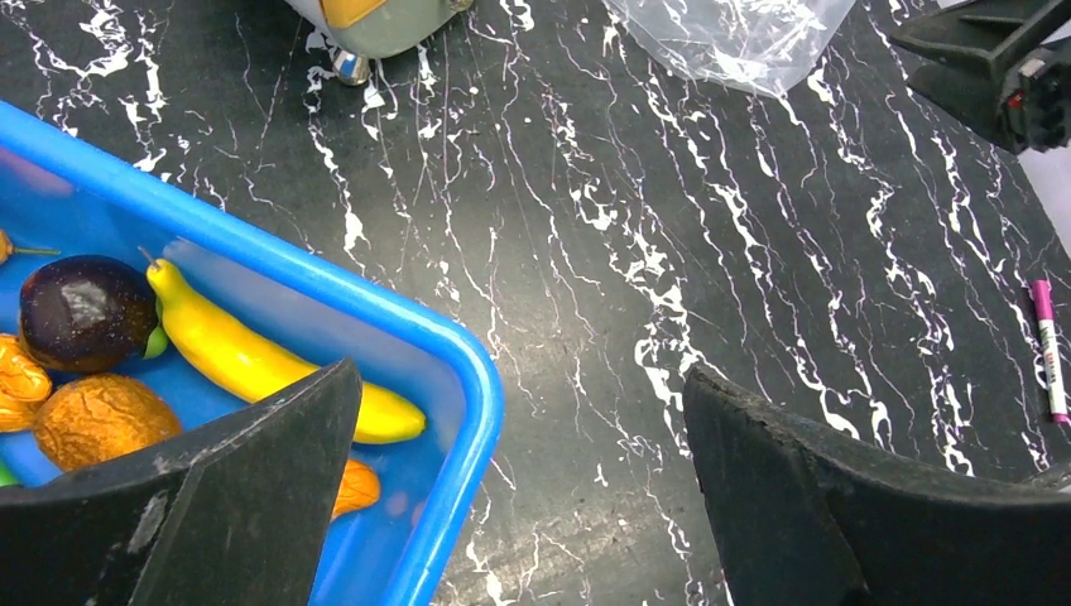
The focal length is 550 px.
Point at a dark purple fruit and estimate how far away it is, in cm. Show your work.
Position in the image: (82, 309)
Endpoints: (88, 255), (88, 374)
Apparent size = 374 − 255 = 119 px
True size ≈ 6.1 cm
Distance = focal length × true size ÷ apparent size = 550 × 6.1 ÷ 119 = 28.2 cm
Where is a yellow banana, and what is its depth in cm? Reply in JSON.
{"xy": [253, 361], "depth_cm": 30.3}
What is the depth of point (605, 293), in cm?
42.0
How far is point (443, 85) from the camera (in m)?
0.431
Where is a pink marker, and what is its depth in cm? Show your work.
Position in the image: (1046, 347)
Endpoints: (1039, 280), (1061, 422)
Apparent size = √((1061 − 1039)² + (422 − 280)²) = 144 px
True size ≈ 14.2 cm
Distance = focal length × true size ÷ apparent size = 550 × 14.2 ÷ 144 = 54.2 cm
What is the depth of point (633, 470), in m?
0.389
